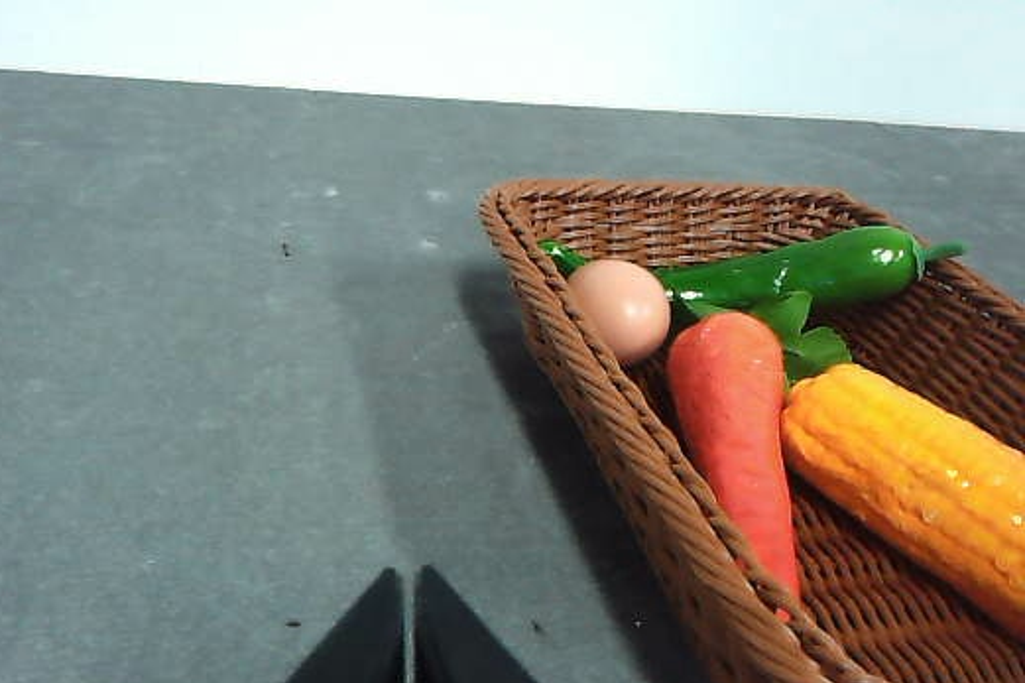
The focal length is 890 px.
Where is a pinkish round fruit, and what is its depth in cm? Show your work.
Position in the image: (620, 310)
Opposite edges: (585, 266), (661, 343)
Apparent size = sqrt((661 - 585)**2 + (343 - 266)**2) = 108 px
True size ~ 4.5 cm
Depth = focal length * true size / apparent size = 890 * 4.5 / 108 = 37.1 cm
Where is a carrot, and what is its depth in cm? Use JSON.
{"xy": [736, 426], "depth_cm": 30.1}
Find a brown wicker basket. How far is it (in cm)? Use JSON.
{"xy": [689, 554], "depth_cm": 22.4}
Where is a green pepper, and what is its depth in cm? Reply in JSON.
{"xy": [789, 272], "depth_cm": 38.8}
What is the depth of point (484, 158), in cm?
61.3
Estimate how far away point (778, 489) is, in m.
0.281
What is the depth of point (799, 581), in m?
0.288
